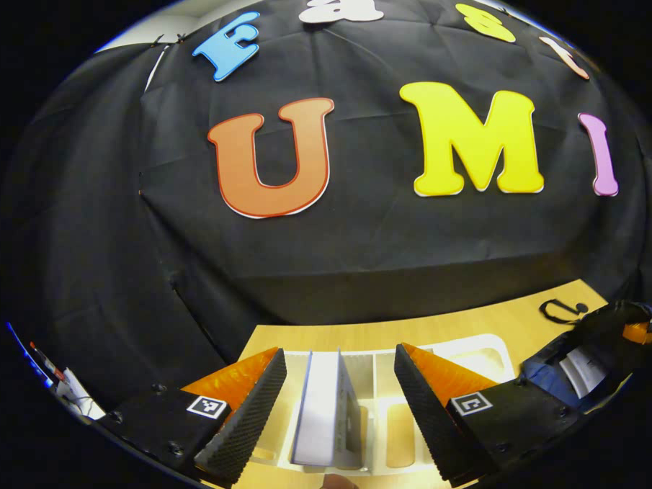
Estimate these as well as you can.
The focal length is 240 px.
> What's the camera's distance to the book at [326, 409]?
15.5 cm from the camera.
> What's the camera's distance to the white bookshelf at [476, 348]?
23.2 cm from the camera.
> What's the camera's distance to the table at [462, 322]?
48.4 cm from the camera.
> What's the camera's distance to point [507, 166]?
37.8 cm from the camera.
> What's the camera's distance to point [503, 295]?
50.1 cm from the camera.
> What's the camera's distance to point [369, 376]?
28.0 cm from the camera.
